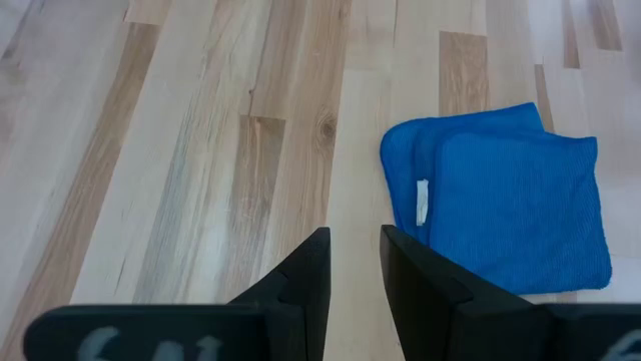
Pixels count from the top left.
The distance between the lens and the point at (605, 194) is 26.7 cm.
The distance between the lens and the point at (326, 207) is 25.8 cm.
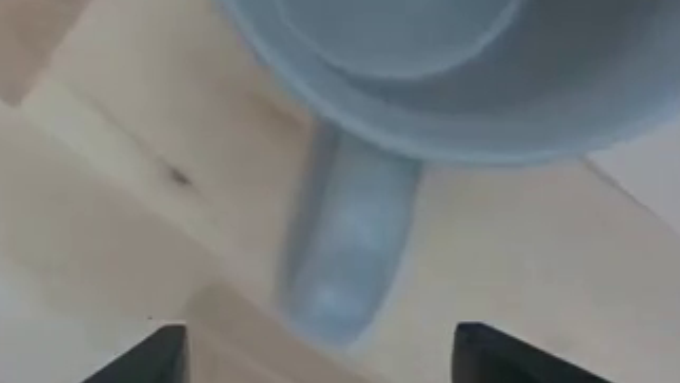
The distance between the lens and the point at (465, 282) is 21.6 cm.
The distance between the lens and the point at (258, 235) is 20.5 cm.
